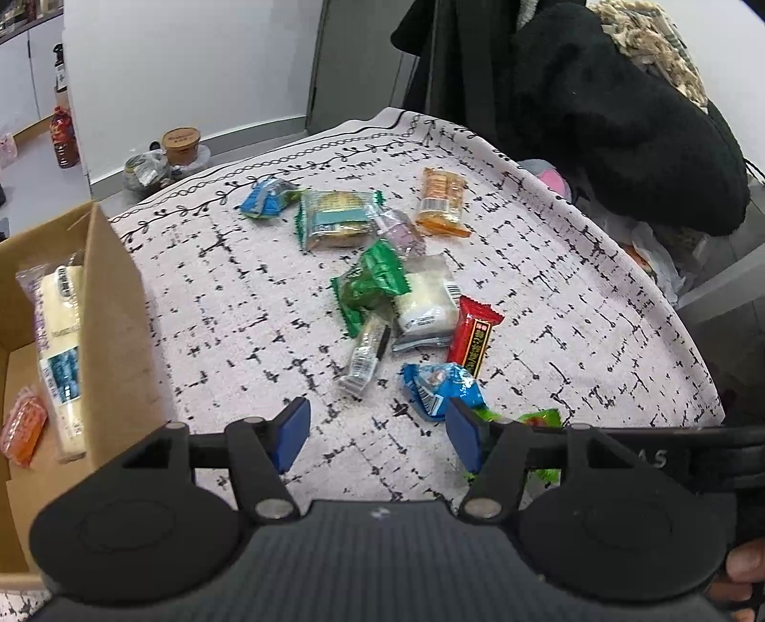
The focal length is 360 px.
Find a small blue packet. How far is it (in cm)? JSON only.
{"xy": [431, 385], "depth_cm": 20.9}
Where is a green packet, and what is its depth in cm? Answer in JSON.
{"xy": [376, 277], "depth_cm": 23.2}
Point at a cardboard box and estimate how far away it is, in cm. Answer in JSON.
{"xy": [123, 406], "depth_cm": 12.5}
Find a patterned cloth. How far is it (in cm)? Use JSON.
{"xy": [248, 325], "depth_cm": 24.0}
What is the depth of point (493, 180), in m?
0.382
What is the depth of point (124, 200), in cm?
92.5
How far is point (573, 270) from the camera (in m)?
0.327
